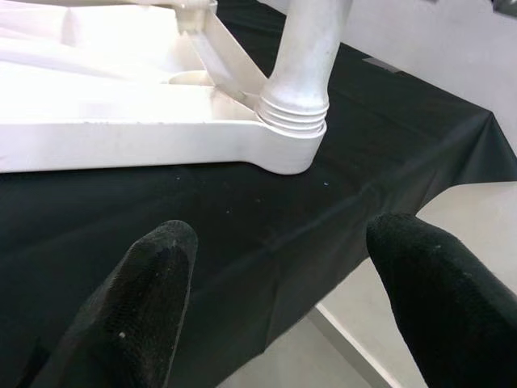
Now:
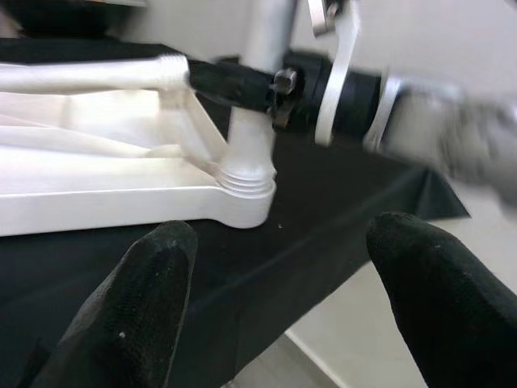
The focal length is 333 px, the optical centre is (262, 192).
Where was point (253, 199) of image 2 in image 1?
[300, 139]
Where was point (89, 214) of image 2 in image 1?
[108, 148]
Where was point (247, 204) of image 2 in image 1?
[293, 145]
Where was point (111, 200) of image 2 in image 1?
[135, 131]
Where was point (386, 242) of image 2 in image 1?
on the gripper
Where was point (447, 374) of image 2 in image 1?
on the gripper
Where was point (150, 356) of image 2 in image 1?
on the gripper
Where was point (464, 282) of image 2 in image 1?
on the gripper
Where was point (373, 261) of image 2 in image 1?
on the gripper
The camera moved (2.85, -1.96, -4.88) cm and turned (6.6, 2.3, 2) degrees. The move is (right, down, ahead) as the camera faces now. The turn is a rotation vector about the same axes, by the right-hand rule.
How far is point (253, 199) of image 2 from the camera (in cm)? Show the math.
Same point in image 1: (300, 139)
Lens distortion: small
Corrected for the turn = (300, 139) rotated by (-6.6, -2.3, -2) degrees = (285, 177)
Disparity in x = 285 - 253 = 32 px
Pixels from centre = 285 - 262 = 23 px
Depth = (focal length * move right - pixels from centre * move ahead) / disparity = (333 * 2.85 - 23 * (-4.88)) / 32 = (949.05 - (-112.24)) / 32 = 1061.29 / 32 = 33.2 cm
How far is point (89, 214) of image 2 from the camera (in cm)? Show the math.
Same point in image 1: (108, 148)
Lens distortion: small
Corrected for the turn = (108, 148) rotated by (-6.6, -2.3, -2) degrees = (92, 192)
Disparity in y = 192 - 214 = -22 px
Pixels from centre = 192 - 192 = 0 px
Depth = (focal length * move down - pixels from centre * move ahead) / disparity = (333 * (-1.96) - 0 * (-4.88)) / (-22) = (-652.68 - 0) / (-22) = -652.68 / (-22) = 29.7 cm
